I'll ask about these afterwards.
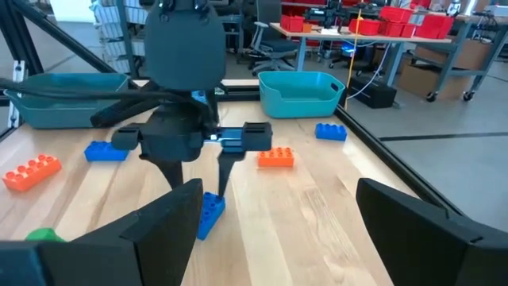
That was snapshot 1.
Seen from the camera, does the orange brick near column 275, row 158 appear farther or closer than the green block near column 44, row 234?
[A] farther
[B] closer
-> A
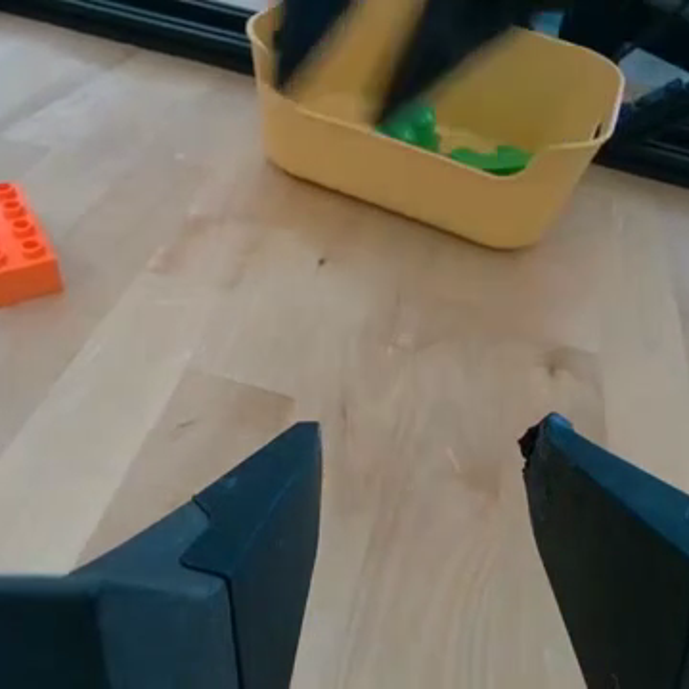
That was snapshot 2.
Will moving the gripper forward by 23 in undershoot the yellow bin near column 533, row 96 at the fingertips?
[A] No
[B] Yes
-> A
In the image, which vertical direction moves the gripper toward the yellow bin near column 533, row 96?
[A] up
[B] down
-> A
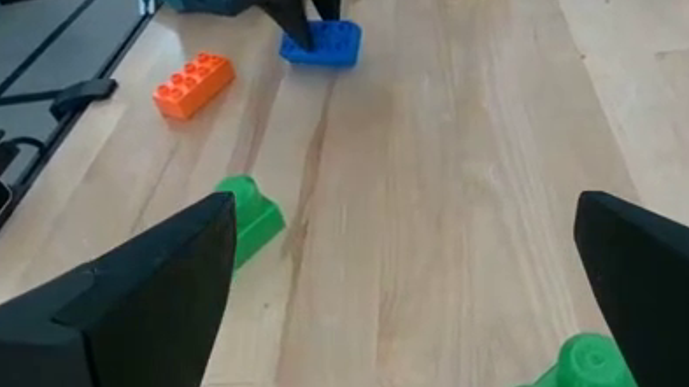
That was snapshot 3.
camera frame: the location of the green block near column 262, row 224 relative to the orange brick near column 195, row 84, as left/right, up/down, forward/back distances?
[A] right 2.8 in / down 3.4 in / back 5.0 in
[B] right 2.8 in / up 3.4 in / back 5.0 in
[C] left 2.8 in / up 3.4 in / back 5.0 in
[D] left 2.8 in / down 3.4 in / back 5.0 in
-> A
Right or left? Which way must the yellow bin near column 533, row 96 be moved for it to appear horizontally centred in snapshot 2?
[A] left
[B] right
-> A
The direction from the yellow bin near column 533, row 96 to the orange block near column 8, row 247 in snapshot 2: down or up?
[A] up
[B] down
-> B
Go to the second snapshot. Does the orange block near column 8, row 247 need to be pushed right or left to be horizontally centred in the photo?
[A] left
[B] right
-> B
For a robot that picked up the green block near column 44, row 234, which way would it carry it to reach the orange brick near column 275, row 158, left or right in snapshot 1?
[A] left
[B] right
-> B
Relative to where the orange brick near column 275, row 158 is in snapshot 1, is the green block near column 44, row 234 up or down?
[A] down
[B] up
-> A
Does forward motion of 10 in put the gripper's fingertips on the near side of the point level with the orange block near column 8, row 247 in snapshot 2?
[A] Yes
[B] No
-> B
